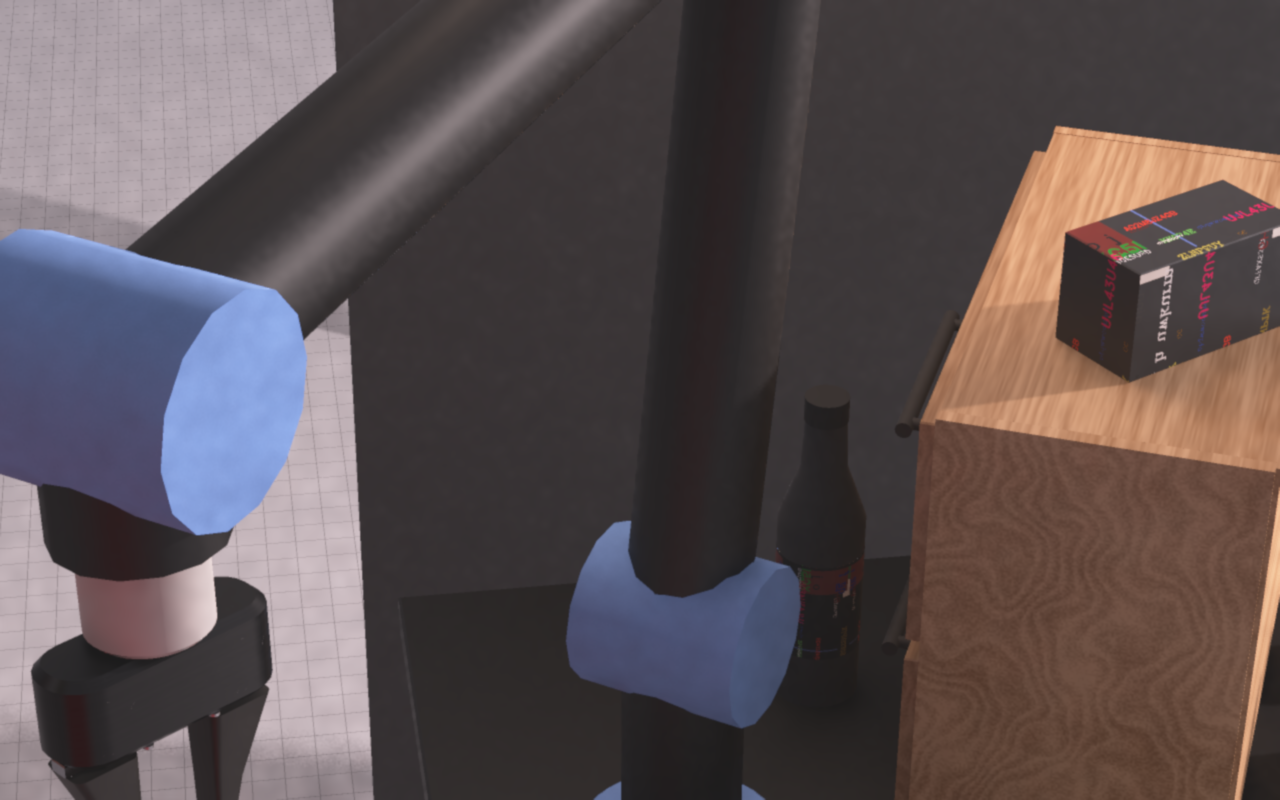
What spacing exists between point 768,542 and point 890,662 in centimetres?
50.4

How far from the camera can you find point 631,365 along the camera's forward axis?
93.87 inches

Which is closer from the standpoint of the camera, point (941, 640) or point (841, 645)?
point (941, 640)

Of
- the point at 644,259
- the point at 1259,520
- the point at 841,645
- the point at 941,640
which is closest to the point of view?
the point at 1259,520

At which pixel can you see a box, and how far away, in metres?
[1171, 280], 1.635 metres

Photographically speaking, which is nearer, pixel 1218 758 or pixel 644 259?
pixel 1218 758

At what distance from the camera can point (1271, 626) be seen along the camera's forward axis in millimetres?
1964

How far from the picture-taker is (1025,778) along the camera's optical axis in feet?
5.649

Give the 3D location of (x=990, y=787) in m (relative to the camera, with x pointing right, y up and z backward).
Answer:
(0.214, -0.236, -1.733)

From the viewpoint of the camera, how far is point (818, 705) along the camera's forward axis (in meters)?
1.955

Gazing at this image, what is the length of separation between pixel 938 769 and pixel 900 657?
0.895 ft

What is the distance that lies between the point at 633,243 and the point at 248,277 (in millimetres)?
1205

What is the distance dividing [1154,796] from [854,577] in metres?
0.293

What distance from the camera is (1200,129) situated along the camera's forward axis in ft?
7.727

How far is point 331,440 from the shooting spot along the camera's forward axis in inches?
140.69

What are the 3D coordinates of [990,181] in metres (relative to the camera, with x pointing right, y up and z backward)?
(0.290, 0.181, -2.349)

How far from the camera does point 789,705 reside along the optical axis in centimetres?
195.7

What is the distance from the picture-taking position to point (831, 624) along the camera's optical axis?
192.1 cm
